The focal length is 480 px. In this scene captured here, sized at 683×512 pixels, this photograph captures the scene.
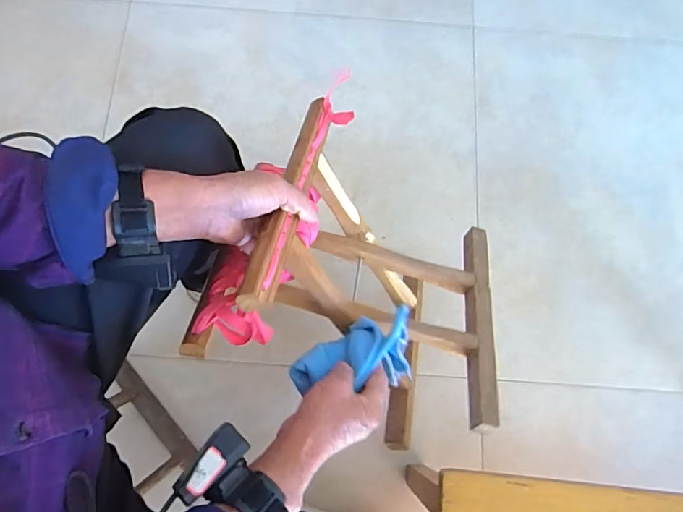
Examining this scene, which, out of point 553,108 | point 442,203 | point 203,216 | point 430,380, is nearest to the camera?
point 203,216

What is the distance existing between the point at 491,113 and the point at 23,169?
96.0 centimetres

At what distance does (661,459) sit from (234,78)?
1.138 meters

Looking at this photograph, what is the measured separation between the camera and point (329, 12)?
1.126 meters

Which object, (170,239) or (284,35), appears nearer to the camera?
(170,239)

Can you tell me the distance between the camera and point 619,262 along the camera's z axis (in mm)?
1001

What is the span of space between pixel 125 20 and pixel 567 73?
3.377 feet

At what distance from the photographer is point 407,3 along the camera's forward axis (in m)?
1.150

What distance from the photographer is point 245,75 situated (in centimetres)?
105.1

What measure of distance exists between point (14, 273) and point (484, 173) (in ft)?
2.896

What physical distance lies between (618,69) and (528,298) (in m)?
0.620

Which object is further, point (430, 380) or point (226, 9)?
point (226, 9)

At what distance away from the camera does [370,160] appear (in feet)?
3.397

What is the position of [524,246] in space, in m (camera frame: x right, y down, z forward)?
(0.375, -0.020, 0.999)

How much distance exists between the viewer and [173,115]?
1.583ft

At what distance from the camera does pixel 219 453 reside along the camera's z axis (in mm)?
413

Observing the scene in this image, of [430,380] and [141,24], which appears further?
[141,24]

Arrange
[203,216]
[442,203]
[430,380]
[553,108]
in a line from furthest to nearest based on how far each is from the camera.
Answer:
[553,108], [442,203], [430,380], [203,216]

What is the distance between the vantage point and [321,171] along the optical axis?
588 millimetres

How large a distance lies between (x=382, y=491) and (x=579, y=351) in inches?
18.29

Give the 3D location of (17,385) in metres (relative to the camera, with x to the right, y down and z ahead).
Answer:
(-0.214, 0.085, 0.305)

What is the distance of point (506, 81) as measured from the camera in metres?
1.120

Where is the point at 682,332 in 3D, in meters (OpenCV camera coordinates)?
(0.676, 0.151, 0.979)
